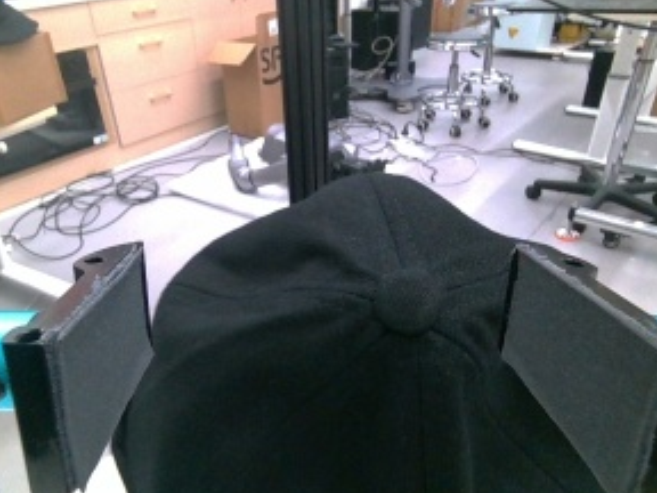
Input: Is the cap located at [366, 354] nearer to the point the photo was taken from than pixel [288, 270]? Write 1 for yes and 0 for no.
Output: 1
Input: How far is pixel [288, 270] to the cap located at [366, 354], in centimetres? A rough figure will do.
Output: 4 cm
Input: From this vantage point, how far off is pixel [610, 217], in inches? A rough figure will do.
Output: 74 in
